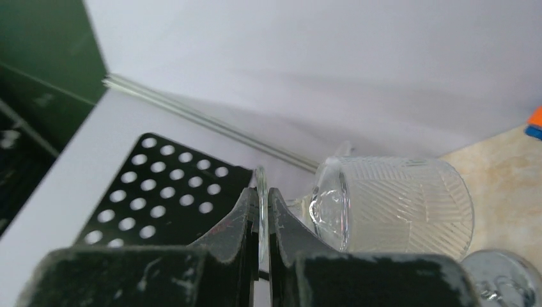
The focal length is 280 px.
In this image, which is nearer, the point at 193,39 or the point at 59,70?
the point at 193,39

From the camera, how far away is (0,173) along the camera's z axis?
6.433 ft

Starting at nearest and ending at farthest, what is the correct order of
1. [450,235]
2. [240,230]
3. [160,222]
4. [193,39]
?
1. [240,230]
2. [450,235]
3. [160,222]
4. [193,39]

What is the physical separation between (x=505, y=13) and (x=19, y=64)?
180.4 cm

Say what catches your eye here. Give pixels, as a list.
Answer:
- wine glass [396, 204]

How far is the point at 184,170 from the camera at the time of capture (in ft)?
1.977

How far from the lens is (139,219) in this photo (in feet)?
1.797

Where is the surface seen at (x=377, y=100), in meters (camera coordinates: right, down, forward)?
(0.238, -0.124, 0.618)

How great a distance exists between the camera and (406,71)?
1.738 ft

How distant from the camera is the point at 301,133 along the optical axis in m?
0.836

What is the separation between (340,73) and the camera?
585mm

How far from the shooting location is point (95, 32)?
0.717 metres

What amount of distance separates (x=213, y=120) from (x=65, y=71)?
0.825m

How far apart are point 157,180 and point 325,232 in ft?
1.678

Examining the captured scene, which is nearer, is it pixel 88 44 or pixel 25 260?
pixel 25 260

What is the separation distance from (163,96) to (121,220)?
466 mm

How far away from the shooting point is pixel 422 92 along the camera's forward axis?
22.03 inches

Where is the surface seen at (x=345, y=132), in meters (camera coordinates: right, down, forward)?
(0.204, -0.062, 0.760)
